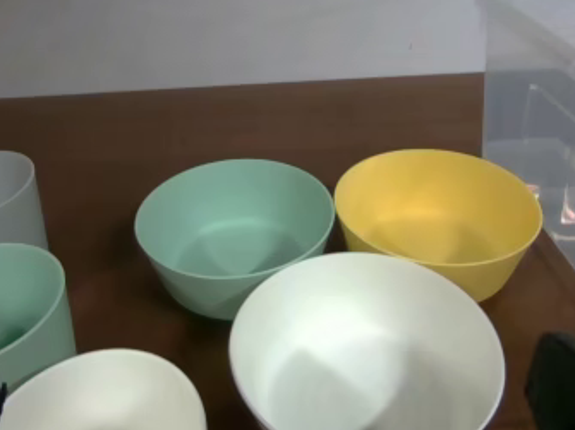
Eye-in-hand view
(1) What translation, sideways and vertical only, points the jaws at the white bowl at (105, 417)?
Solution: 70 mm to the left, 130 mm down.
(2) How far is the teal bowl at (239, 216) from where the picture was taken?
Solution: Roughly 393 mm.
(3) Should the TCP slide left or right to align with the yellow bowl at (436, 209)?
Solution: Right.
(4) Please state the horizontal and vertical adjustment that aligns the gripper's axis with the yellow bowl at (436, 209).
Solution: 116 mm to the right, 126 mm down.
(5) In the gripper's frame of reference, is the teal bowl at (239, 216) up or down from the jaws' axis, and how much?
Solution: 132 mm down.
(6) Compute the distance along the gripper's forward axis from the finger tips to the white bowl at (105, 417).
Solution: Roughly 96 mm.
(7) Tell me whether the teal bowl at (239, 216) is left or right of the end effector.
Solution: Left.
